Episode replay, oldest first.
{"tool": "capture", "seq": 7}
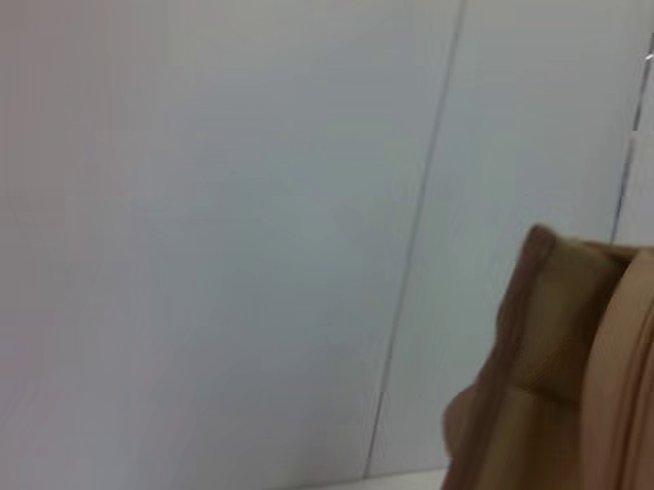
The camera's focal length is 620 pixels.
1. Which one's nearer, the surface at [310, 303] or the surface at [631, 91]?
the surface at [310, 303]
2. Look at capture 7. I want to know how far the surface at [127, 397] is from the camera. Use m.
roughly 0.418 m
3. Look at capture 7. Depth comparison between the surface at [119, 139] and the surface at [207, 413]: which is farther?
the surface at [207, 413]
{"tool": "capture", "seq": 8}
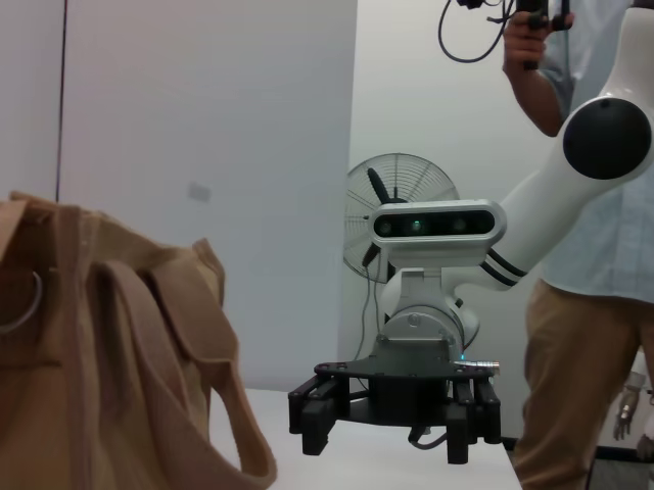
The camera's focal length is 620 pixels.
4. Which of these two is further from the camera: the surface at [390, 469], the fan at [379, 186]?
the fan at [379, 186]
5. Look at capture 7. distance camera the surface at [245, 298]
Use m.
roughly 0.467 m
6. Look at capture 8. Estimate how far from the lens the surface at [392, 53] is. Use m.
roughly 2.473 m
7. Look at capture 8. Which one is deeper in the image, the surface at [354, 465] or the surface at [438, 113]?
the surface at [438, 113]
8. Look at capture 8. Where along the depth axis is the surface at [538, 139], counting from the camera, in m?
roughly 2.470 m
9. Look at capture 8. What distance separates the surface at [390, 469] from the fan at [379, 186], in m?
roughly 1.997 m
